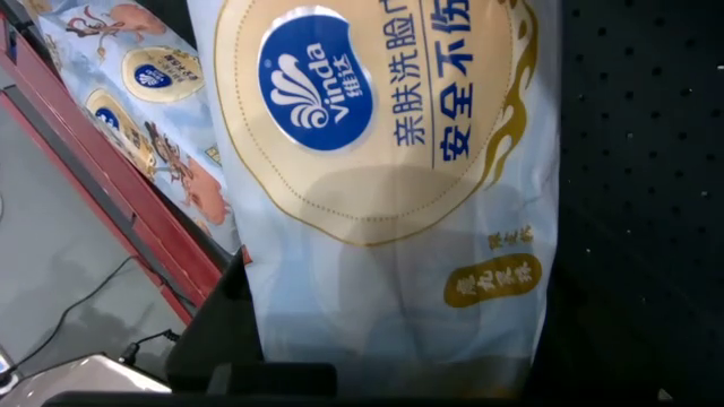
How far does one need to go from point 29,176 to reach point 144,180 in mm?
1216

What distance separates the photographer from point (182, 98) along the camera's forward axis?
0.26m

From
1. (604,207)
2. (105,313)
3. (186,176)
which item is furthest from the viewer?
(105,313)

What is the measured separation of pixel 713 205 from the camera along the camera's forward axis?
0.28 m

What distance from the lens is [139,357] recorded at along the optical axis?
1.01 metres

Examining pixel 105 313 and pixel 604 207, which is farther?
pixel 105 313

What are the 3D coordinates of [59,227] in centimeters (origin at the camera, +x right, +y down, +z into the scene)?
(-93.0, 7.8, 113.3)

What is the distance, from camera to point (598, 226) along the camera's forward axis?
35.7 cm

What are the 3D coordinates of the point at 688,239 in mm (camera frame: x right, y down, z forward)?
(276, 31, 309)

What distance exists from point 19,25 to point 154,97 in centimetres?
25.7

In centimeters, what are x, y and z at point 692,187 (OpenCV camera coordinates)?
(26.1, -1.2, 28.8)

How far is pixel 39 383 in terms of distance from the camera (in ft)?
2.60

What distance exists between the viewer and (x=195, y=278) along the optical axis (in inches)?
13.16

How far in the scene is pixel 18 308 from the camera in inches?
40.50

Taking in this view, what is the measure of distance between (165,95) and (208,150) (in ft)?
0.18

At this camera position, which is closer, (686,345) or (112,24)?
(112,24)

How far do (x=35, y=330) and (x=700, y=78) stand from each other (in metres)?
1.43

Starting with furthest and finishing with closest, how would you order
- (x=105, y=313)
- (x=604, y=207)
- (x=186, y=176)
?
(x=105, y=313) → (x=604, y=207) → (x=186, y=176)

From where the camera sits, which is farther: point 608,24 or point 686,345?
point 686,345

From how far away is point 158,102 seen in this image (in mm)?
249

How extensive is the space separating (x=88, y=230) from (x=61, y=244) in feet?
0.26

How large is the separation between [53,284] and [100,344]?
228mm

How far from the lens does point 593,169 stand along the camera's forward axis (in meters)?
0.34
